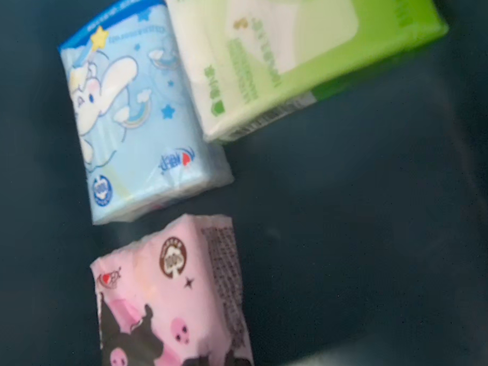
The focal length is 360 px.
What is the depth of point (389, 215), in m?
0.119
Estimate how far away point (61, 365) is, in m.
0.125
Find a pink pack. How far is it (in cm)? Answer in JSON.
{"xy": [168, 282], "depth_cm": 9.6}
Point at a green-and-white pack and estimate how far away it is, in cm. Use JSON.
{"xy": [307, 1], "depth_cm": 10.2}
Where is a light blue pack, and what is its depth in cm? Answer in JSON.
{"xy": [151, 162], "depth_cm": 12.3}
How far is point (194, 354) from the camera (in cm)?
9.1
